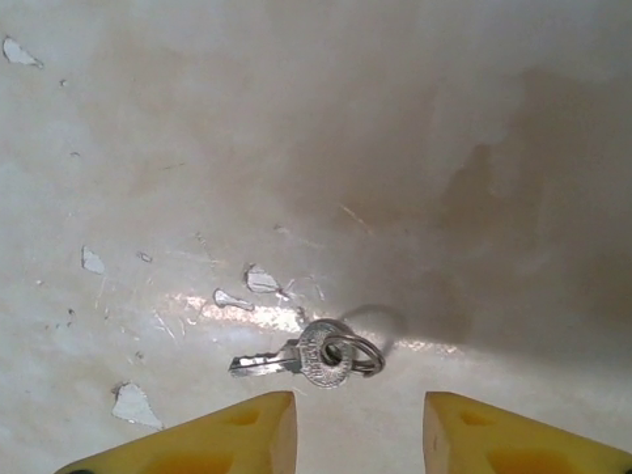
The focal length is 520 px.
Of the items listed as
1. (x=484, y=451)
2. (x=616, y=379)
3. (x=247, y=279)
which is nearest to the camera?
(x=484, y=451)

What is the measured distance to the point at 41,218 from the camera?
0.464ft

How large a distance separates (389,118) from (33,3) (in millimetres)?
90

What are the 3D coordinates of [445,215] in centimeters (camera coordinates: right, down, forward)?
(2.8, -0.5, 10.9)

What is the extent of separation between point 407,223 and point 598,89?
0.046 m

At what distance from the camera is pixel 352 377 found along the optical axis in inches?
4.95

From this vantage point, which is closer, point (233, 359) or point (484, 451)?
point (484, 451)

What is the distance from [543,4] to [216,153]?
0.076m

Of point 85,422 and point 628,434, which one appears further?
point 85,422

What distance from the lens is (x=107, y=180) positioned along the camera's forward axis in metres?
0.132

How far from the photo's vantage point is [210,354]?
5.37 inches

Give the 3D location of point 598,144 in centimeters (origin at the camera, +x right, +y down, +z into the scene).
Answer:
(5.6, -1.8, 9.6)

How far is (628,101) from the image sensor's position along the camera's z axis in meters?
0.093

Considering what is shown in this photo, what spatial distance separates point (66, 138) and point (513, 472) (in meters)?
0.124

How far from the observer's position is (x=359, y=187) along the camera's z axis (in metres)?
0.113

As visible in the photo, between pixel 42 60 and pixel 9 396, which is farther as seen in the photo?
pixel 9 396

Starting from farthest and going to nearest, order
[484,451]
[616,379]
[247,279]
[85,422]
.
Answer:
[85,422]
[247,279]
[616,379]
[484,451]

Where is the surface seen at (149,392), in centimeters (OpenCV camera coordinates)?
(-4.5, 4.2, 14.6)

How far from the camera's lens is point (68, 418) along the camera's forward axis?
0.157 m

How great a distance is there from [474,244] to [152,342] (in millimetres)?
88

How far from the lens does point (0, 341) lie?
0.515ft

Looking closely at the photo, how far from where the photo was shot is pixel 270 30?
0.110 meters

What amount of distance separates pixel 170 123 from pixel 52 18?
3.8 cm
